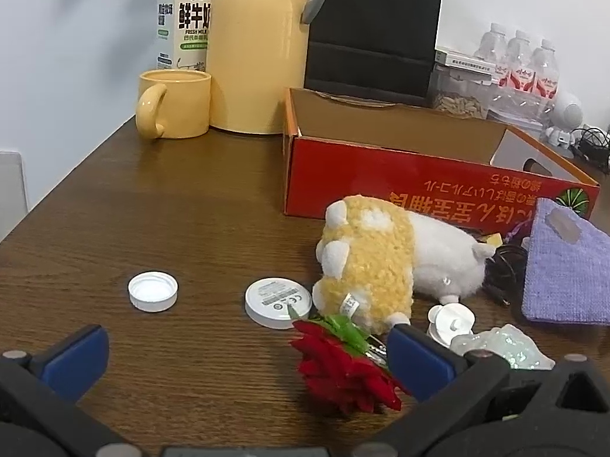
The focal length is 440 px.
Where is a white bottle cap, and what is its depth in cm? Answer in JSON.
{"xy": [153, 290], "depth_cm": 25.8}
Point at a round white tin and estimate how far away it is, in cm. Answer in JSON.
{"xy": [278, 302], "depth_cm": 25.7}
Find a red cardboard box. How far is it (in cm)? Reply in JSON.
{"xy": [433, 175], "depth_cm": 34.6}
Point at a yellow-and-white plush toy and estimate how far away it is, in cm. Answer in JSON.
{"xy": [392, 272], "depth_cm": 23.1}
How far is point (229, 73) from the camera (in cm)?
55.1
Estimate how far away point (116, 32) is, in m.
0.771
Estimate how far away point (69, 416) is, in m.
0.069
